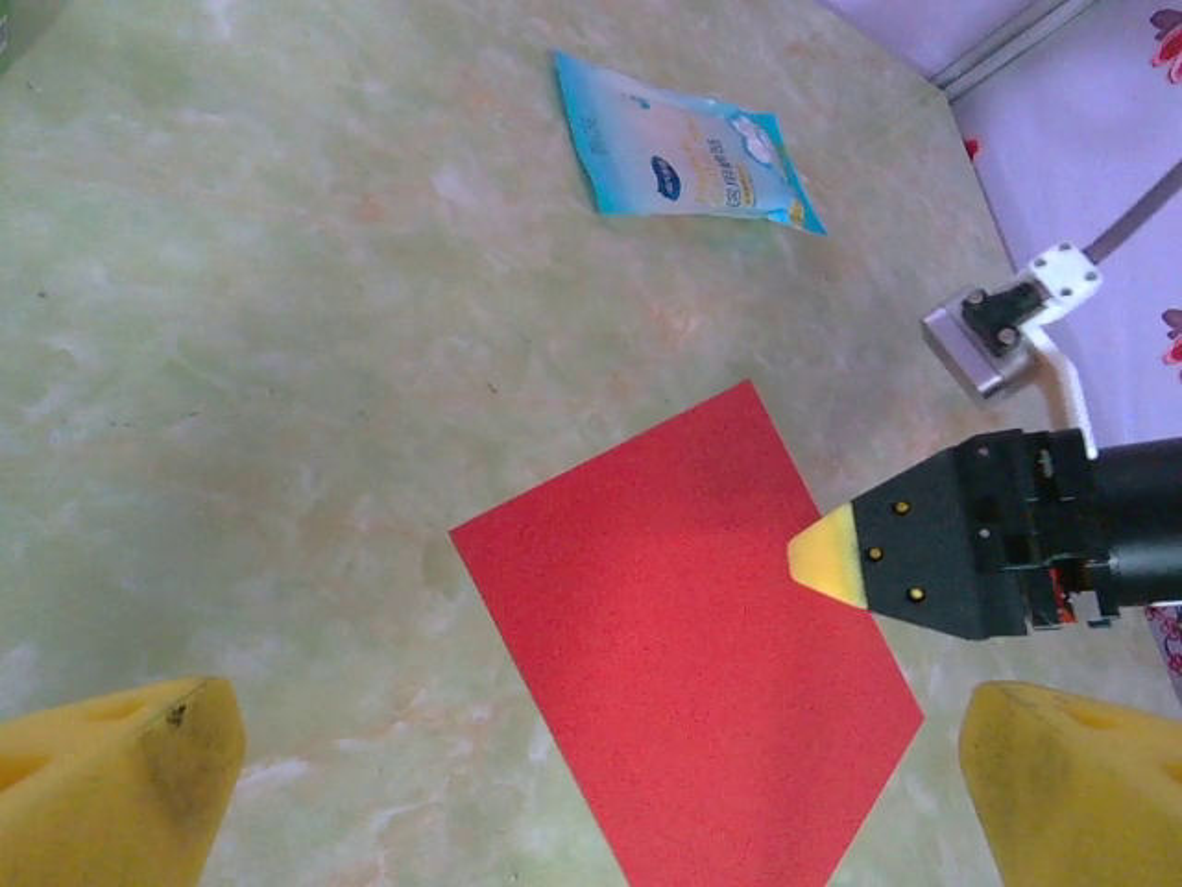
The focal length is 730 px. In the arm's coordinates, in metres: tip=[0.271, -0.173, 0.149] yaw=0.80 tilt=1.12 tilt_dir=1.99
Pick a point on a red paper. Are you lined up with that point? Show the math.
Red paper: pixel (732, 716)
Where the gripper would land, going straight down: (290, 738)
Offset right in the picture ~ 0.171 m
Offset up in the picture ~ 0.019 m
Picture right, in the arm's axes = (cos(yaw), sin(yaw)) = (cos(0.80), sin(0.80)) = (0.697, 0.717)
Picture up, in the arm's axes = (-sin(yaw), cos(yaw)) = (-0.717, 0.697)
Move = offset right * picture right + offset up * picture up = 0.171 * (0.697, 0.717) + 0.019 * (-0.717, 0.697) = (0.106, 0.136) m
Goal = tip + move = (0.271, -0.173) + (0.106, 0.136) = (0.377, -0.037) m
Length of the move = sqrt(0.106**2 + 0.136**2) = 0.172 m
Lined up (within 0.02 m)? 0.172 >= 0.02, so no
